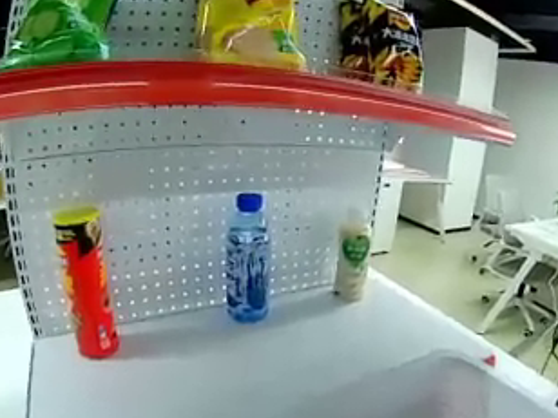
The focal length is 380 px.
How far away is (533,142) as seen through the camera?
420.7 cm

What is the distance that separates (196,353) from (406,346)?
1.089ft

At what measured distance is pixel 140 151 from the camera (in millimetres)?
565

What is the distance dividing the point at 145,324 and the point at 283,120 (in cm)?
41.7

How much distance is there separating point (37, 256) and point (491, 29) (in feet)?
17.189

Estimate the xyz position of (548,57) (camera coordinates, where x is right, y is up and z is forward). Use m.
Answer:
(3.465, 2.242, 3.923)

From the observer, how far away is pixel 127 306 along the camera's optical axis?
1.970 ft

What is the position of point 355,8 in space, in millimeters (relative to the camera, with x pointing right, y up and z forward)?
(122, 362, 603)

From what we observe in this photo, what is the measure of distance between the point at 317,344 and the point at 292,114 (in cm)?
39.1

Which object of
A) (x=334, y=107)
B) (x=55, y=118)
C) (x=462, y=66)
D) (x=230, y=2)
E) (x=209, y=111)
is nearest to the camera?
(x=334, y=107)

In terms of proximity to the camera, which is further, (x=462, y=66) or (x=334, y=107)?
(x=462, y=66)

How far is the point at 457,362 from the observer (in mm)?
423

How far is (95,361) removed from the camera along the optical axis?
1.576 ft

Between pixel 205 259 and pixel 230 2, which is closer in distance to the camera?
pixel 230 2

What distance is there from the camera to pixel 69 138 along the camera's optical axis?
1.667 ft

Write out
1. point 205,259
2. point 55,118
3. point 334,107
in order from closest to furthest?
point 334,107 → point 55,118 → point 205,259

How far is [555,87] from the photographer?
12.750 ft

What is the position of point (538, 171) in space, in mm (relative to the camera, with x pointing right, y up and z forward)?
(3338, 628, 4150)

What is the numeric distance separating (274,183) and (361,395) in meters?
0.407

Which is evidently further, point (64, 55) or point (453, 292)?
point (453, 292)

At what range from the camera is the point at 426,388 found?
42.4 centimetres

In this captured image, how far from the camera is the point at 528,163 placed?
4.289 meters

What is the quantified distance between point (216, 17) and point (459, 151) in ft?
14.043
